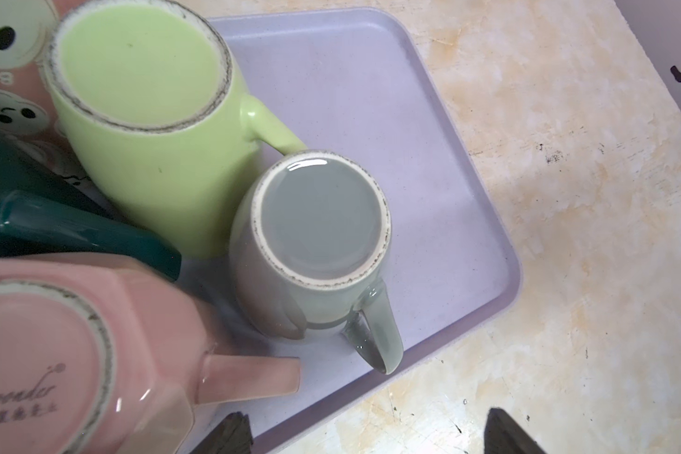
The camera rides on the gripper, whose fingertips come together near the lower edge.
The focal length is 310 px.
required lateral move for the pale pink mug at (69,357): left
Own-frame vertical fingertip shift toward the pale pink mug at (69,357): up
